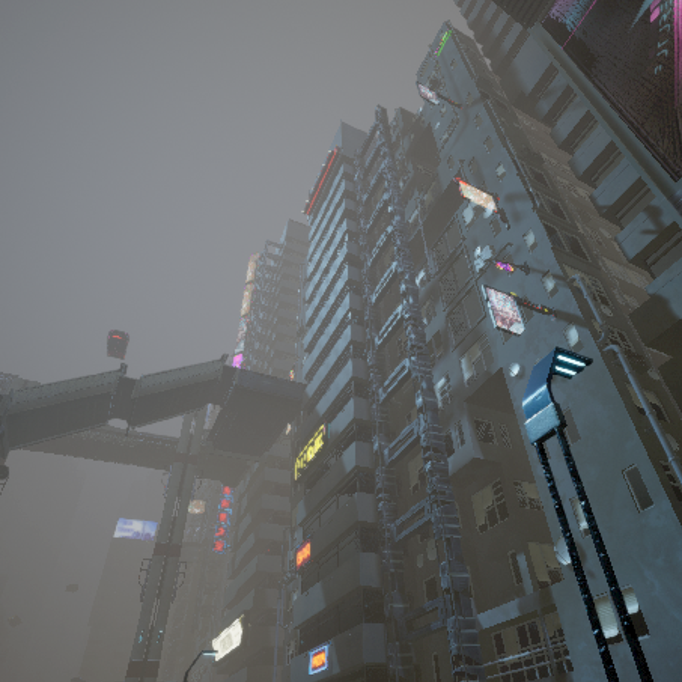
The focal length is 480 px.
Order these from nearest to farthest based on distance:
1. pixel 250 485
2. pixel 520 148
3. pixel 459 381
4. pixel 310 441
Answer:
pixel 459 381 < pixel 520 148 < pixel 310 441 < pixel 250 485

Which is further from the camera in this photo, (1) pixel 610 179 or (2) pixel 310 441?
(2) pixel 310 441

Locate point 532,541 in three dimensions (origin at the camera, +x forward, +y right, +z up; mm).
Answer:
(19367, 8109, -8446)

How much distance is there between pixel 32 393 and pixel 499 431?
28445mm

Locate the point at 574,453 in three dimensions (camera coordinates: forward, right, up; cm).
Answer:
(1599, 818, -394)

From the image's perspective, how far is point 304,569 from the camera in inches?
1126

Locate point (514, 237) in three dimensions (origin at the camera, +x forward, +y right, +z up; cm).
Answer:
(2274, 844, 500)

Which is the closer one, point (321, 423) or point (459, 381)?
point (459, 381)

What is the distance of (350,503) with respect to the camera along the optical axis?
980 inches

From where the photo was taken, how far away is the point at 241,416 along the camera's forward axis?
4166cm

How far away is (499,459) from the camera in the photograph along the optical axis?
70.7ft

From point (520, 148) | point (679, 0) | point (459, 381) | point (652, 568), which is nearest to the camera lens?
point (652, 568)

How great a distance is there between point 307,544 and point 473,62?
1408 inches

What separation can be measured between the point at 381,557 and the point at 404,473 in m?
5.49

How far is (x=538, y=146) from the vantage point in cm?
3503

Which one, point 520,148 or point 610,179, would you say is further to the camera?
point 520,148

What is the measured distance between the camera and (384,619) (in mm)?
21469

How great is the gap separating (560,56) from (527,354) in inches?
515

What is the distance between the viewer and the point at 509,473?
21.3 meters

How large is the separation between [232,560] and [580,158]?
2038 inches

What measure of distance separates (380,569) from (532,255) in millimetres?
16205

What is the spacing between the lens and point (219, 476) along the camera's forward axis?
56.3m

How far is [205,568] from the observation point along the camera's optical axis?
70215mm
